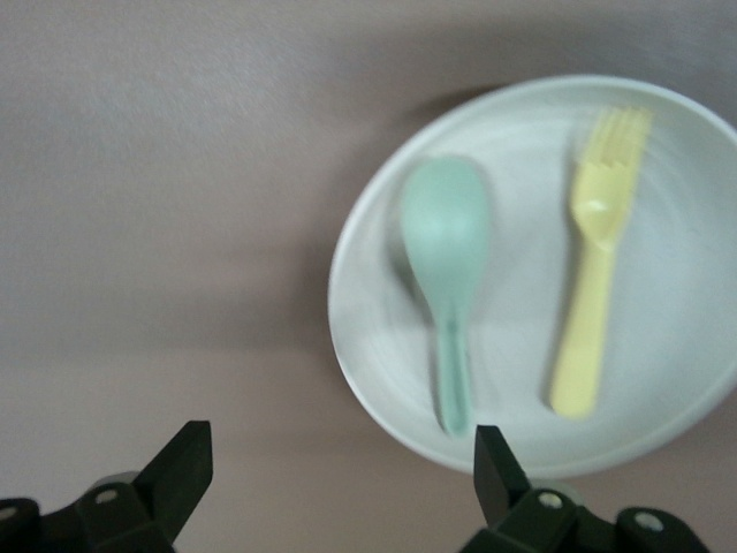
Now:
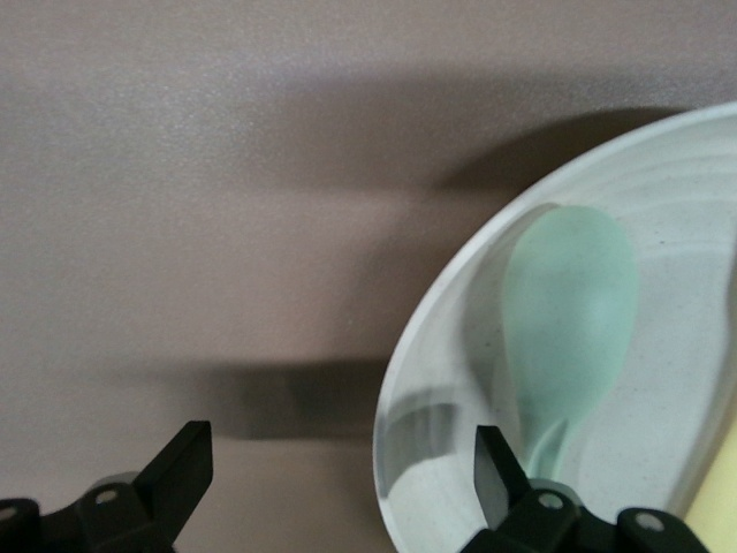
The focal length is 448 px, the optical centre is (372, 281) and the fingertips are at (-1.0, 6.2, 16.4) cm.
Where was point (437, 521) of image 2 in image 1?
[388, 383]
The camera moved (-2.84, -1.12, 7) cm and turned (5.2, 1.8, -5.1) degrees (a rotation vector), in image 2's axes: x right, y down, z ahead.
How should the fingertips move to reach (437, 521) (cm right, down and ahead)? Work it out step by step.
Same point in image 1: (388, 383)
Lens distortion: small
Corrected for the turn = (388, 383) rotated by (-5.2, -1.8, 5.1) degrees = (363, 427)
Shift in y = 427 - 521 = -94 px
Pixels from centre = 427 - 281 = 146 px
Depth = (focal length * move down - pixels from centre * move ahead) / shift = (448 * (-1.12) - 146 * 7) / (-94) = (-501.76 - 1022) / (-94) = -1523.76 / (-94) = 16.2 cm
Right of the camera = (x - centre x) * depth / focal length = (437 - 372) * 16.2 / 448 = 2.4 cm
Down from the camera = (y - centre y) * depth / focal length = (521 - 281) * 16.2 / 448 = 8.7 cm
From the fingertips = (right, down, depth) - fingertips = (2.4, 8.7, 16.2) - (-1.0, 6.2, 16.4) = (3.4, 2.5, -0.2) cm
Is that point where the fingertips would close? no
